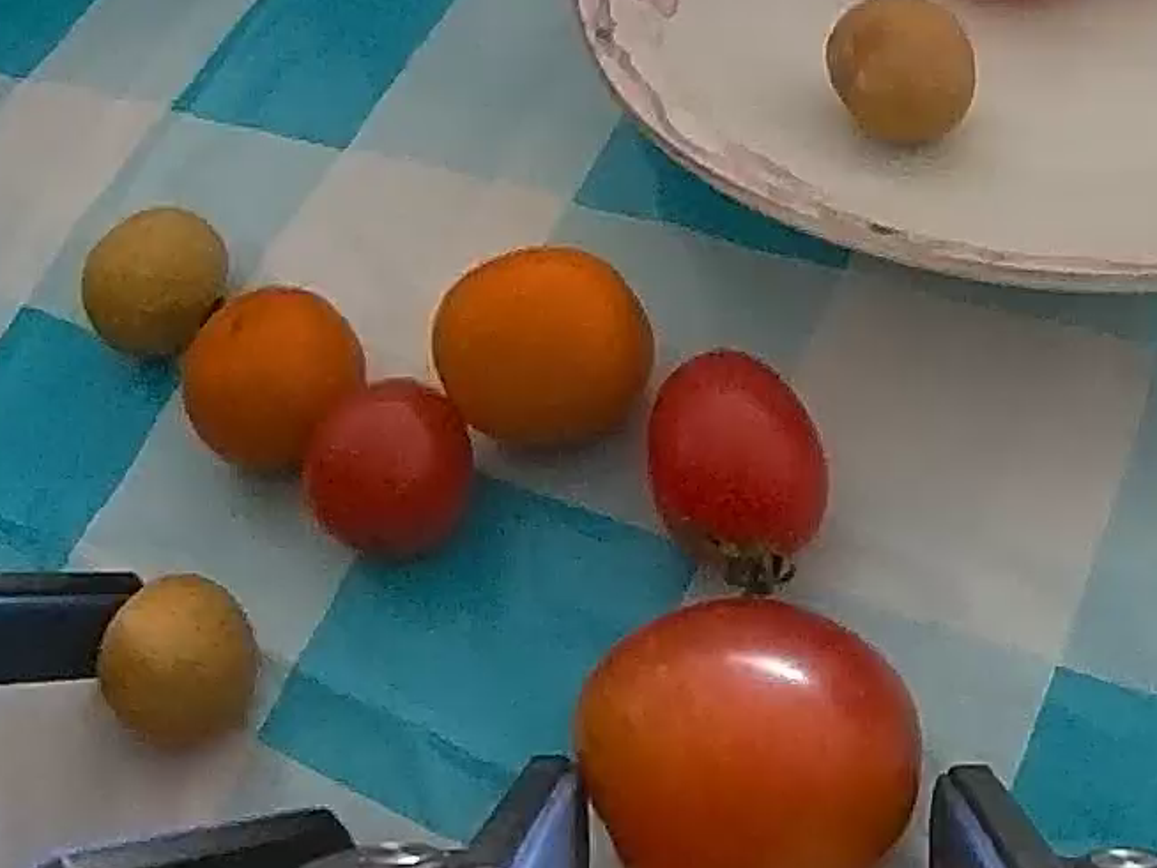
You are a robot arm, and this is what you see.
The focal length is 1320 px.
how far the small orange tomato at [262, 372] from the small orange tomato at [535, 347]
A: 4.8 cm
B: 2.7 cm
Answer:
A
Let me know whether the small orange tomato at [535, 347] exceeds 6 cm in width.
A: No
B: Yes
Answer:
A
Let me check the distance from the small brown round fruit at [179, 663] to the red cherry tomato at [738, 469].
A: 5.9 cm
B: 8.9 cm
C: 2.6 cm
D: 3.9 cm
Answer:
B
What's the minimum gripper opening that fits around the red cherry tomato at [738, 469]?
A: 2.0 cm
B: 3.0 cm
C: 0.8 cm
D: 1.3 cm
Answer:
B
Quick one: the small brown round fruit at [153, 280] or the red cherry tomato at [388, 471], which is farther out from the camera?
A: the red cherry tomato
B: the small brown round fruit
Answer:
B
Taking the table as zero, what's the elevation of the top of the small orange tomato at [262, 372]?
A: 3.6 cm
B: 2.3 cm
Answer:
B
